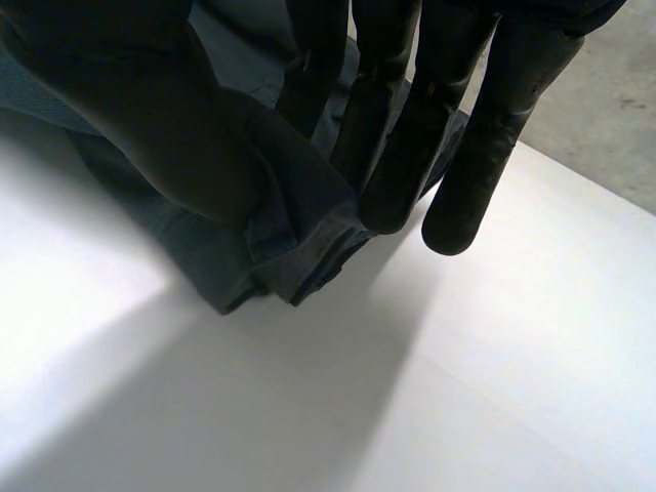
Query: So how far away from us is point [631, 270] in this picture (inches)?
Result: roughly 19 in
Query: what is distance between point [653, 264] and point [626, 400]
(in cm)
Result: roughly 23 cm
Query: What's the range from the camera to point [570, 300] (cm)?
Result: roughly 40 cm
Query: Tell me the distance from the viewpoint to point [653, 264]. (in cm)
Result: roughly 49 cm
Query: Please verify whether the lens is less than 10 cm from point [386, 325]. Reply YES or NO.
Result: NO
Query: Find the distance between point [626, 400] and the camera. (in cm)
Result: roughly 35 cm
